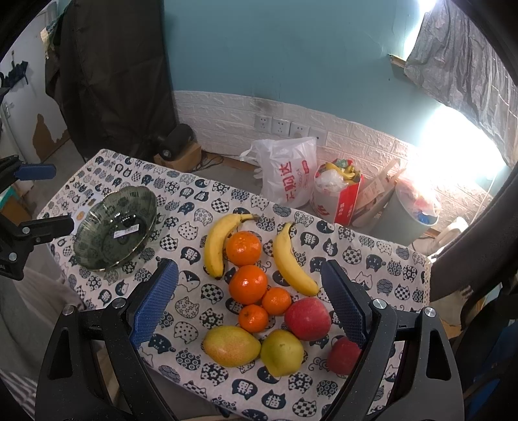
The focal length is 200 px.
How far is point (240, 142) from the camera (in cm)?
100.1
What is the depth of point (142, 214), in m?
0.446
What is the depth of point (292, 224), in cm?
40.6
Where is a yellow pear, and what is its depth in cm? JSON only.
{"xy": [231, 345], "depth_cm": 22.3}
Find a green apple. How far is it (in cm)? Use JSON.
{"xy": [282, 352], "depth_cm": 21.8}
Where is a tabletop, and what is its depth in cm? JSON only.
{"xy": [201, 327], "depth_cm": 28.7}
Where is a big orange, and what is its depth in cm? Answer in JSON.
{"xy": [242, 248], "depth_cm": 33.6}
